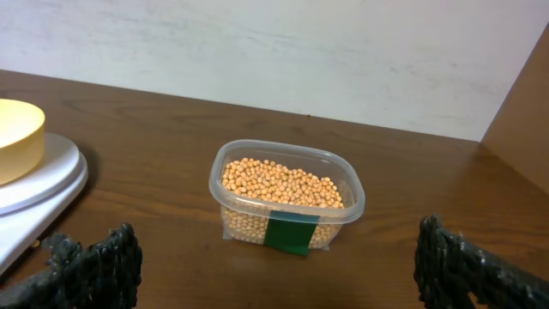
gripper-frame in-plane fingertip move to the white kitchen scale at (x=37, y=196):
22.5 centimeters to the left, 7.5 centimeters down
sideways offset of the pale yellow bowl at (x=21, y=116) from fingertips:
26.9 centimeters to the left
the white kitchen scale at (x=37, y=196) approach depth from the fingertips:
14.9 centimeters
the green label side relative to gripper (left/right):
right
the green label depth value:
26.8 centimeters
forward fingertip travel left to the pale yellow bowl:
21.1 centimeters
